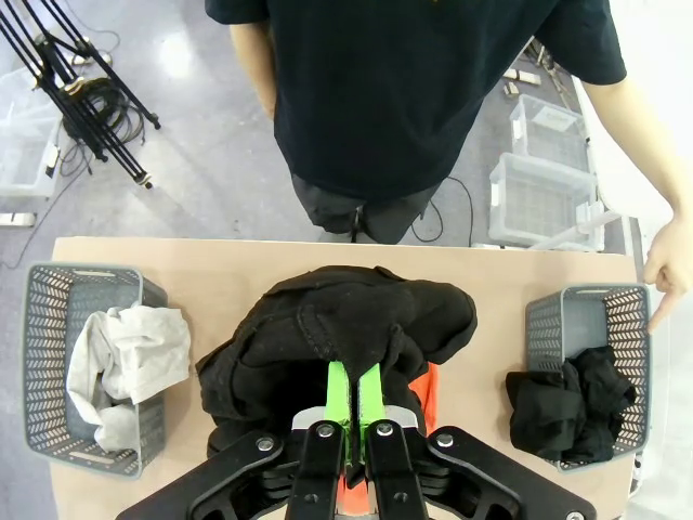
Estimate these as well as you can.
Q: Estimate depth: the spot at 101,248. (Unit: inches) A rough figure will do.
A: 24 in or so.
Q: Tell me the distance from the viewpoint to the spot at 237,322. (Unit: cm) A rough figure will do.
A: Around 60 cm.
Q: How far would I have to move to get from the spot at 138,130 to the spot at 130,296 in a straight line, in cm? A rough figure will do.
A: I'd say 130 cm.
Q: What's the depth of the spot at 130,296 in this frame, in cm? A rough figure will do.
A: The camera is 59 cm from the spot at 130,296.
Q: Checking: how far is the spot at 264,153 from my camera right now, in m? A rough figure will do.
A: Close to 1.59 m.
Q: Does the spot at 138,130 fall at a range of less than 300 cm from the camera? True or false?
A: true
